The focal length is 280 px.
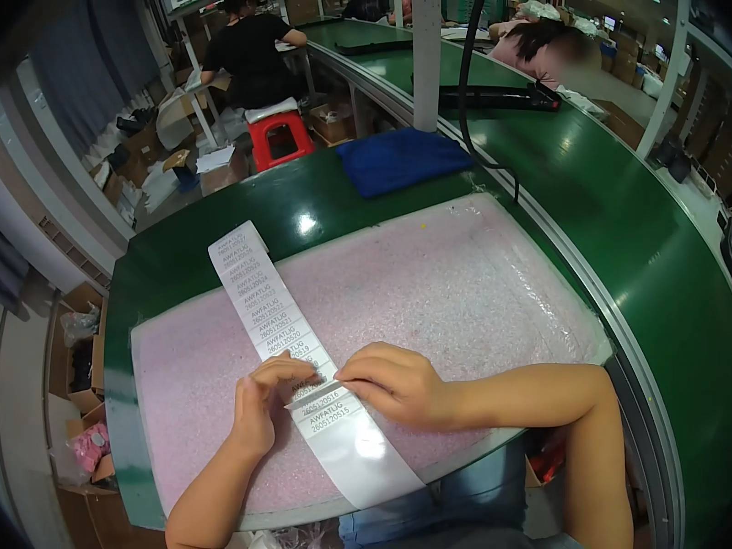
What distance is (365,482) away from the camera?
0.23 m

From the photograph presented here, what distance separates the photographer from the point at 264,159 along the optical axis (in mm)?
1592

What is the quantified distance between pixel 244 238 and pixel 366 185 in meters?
0.22

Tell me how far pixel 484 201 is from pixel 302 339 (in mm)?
352

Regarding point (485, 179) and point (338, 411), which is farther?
point (485, 179)

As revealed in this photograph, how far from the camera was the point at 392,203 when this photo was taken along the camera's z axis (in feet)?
1.48

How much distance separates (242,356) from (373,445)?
7.61 inches

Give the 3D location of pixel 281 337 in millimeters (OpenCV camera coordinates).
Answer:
(-104, 77, 333)

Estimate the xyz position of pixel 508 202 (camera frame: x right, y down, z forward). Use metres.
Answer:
(0.246, -0.125, 0.434)

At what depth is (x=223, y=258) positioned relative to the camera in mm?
360

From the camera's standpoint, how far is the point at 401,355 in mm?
219

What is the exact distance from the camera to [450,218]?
1.338 ft

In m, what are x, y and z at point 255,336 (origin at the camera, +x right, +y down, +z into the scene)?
(-0.140, 0.078, 0.334)

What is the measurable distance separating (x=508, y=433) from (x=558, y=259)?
0.898ft

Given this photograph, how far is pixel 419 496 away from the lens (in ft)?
1.37

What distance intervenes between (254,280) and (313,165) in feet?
0.94

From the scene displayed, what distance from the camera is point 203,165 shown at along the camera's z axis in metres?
1.59

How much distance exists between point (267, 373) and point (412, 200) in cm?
34.5

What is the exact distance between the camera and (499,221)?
1.315 feet
